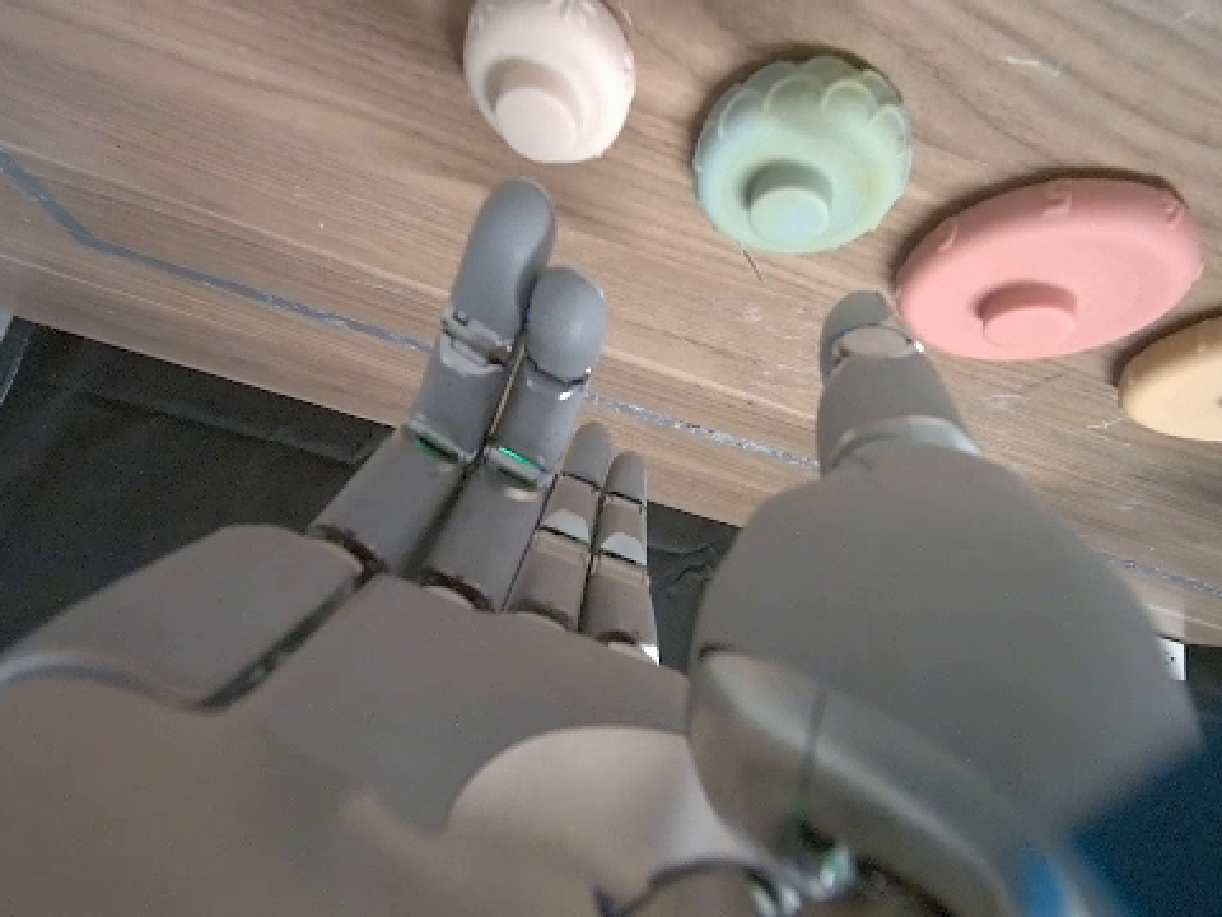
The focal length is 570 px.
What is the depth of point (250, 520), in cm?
58.5
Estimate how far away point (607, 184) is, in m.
0.218
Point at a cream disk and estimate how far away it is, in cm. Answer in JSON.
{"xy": [551, 75], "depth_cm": 15.7}
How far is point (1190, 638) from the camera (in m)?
0.710
